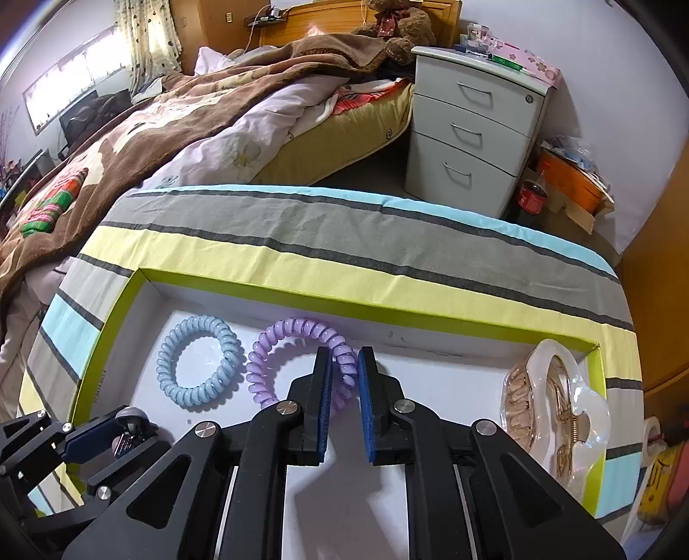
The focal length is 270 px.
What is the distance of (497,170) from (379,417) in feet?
2.72

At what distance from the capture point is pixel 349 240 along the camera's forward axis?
0.575 feet

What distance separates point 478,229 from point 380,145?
0.69 metres

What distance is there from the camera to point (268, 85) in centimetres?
49.6

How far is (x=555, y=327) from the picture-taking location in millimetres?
132

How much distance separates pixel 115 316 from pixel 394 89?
90.0 centimetres

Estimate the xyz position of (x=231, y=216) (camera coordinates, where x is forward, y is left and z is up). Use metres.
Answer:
(0.196, 0.090, 0.059)

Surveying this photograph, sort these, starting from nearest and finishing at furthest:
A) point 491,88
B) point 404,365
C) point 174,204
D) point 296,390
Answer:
point 296,390, point 404,365, point 174,204, point 491,88

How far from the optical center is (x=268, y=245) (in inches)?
6.93

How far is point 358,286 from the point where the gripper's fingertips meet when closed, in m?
0.05

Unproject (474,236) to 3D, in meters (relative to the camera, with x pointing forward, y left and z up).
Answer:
(0.174, -0.096, 0.039)

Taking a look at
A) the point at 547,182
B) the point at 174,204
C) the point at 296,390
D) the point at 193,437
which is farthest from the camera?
the point at 547,182

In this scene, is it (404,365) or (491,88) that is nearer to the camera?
(404,365)

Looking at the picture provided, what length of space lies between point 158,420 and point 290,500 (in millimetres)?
86

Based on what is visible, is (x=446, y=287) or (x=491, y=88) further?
(x=491, y=88)

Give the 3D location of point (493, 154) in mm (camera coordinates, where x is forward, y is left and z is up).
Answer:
(615, -443, 399)

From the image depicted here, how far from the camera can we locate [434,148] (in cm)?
74.8

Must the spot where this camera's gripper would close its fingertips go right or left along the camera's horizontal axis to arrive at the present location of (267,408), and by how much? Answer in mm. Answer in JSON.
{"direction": "left", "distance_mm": 25}

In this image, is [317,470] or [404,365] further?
[404,365]

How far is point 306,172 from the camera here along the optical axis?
0.62m

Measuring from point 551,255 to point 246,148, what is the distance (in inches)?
19.95

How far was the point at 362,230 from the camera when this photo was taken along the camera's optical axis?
18.0cm

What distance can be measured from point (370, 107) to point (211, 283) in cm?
74.7

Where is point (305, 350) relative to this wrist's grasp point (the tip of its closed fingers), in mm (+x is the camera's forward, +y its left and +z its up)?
(3, 20, 6)

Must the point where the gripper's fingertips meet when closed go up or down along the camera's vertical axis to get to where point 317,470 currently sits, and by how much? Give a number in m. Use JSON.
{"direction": "down", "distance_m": 0.046}

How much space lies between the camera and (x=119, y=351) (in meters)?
0.12

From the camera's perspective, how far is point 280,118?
471mm
